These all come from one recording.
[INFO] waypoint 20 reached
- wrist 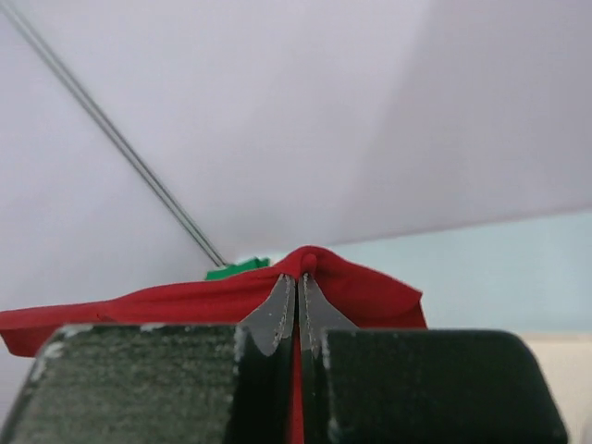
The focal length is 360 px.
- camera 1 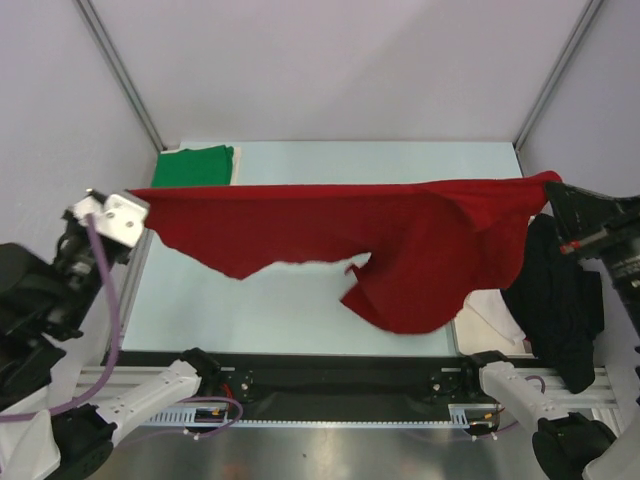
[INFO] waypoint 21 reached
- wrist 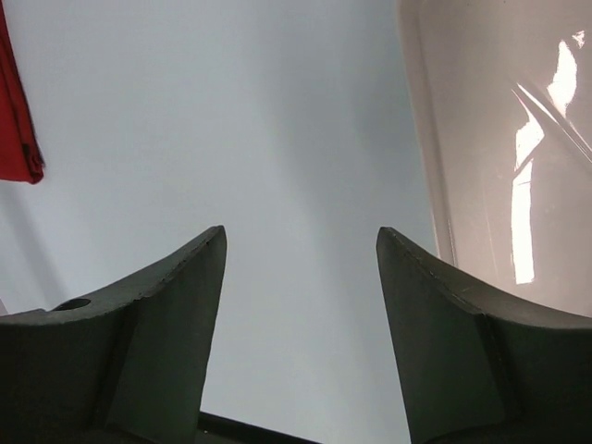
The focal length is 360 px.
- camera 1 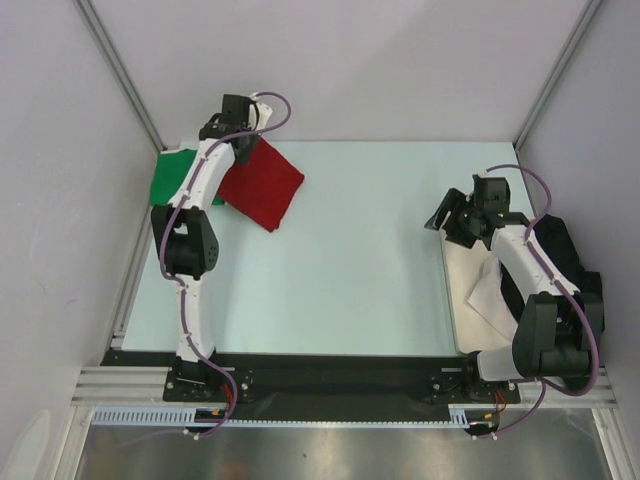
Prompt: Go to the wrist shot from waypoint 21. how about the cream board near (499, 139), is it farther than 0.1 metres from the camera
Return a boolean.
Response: true

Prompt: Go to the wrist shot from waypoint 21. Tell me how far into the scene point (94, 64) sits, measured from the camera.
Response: 0.347 metres

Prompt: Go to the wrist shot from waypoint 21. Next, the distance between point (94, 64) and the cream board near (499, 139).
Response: 0.361 metres

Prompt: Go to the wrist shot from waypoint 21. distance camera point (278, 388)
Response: 0.352 metres

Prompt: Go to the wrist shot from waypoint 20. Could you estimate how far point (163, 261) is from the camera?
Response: 1.117 metres

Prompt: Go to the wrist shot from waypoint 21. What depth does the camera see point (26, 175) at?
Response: 0.428 metres

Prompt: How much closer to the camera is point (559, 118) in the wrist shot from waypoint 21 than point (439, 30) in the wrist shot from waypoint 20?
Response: 0.457 metres

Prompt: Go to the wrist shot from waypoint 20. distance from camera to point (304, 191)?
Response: 1.010 metres

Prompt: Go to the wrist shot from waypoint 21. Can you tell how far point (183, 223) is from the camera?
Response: 0.347 metres

